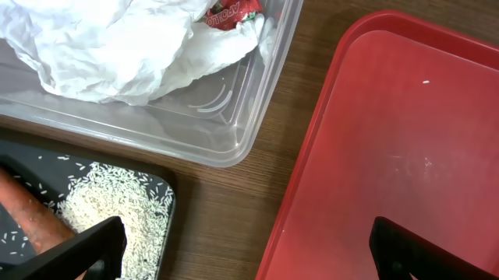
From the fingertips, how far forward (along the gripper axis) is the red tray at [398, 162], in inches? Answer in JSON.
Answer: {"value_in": 6.4}
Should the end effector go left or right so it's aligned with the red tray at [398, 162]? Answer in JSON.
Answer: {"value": "right"}
